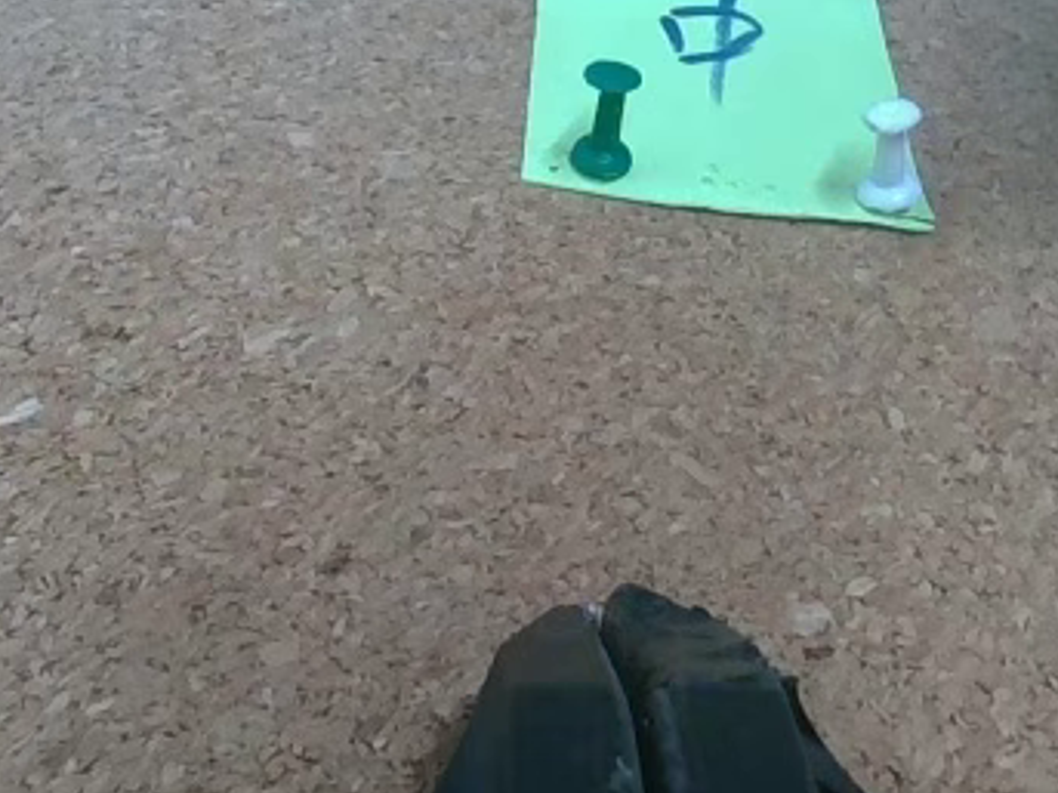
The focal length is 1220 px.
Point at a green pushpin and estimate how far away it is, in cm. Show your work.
Location: (606, 121)
Opposite edges: (597, 180), (611, 64)
Size in pixels = sqrt((611 - 597)^2 + (180 - 64)^2) = 117 px
Physical size ≈ 1.4 cm
Depth = focal length * physical size / size in pixels = 1220 * 1.4 / 117 = 14.6 cm
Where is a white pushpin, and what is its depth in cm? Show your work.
Location: (886, 161)
Opposite edges: (892, 100), (892, 214)
Size in pixels = 214 - 100 = 114 px
Physical size ≈ 1.4 cm
Depth = focal length * physical size / size in pixels = 1220 * 1.4 / 114 = 15.0 cm
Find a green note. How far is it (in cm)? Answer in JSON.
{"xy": [710, 57], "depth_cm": 17.0}
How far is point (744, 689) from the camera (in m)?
0.08
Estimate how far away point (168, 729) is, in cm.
9.7
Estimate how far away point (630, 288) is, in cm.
13.7
